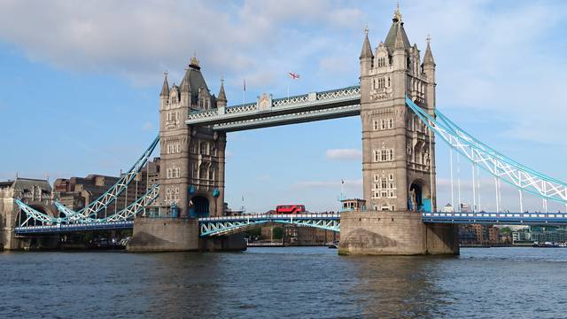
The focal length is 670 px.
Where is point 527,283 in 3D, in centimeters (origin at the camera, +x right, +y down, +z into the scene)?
(2095, 1061, 5709)

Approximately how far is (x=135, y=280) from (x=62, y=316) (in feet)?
69.6

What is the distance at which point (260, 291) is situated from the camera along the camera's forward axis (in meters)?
51.4

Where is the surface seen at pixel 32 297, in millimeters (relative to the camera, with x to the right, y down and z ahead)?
(-18182, 9973, 48156)

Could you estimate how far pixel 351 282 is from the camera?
56.5 meters

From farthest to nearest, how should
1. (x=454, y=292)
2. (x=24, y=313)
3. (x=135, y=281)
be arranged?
(x=135, y=281)
(x=454, y=292)
(x=24, y=313)

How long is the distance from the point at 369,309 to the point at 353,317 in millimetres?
2993

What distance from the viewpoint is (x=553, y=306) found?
1695 inches

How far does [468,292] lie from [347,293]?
919cm

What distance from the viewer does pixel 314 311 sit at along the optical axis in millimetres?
40469

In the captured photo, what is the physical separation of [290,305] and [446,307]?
390 inches

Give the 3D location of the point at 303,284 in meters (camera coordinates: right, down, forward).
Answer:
(1.68, 10.54, 55.91)

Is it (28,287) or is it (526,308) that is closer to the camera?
(526,308)

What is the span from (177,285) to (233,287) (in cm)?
464

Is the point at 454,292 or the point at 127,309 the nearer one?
the point at 127,309

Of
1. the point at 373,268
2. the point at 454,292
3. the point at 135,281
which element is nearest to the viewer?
the point at 454,292

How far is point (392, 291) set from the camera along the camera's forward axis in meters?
48.9

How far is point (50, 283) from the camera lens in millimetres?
57812

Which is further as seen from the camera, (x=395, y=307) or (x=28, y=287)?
(x=28, y=287)

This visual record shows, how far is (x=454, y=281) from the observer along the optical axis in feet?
189

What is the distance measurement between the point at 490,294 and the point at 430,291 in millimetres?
4331

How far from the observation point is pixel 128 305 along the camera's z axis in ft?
141

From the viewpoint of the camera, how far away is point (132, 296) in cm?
4769
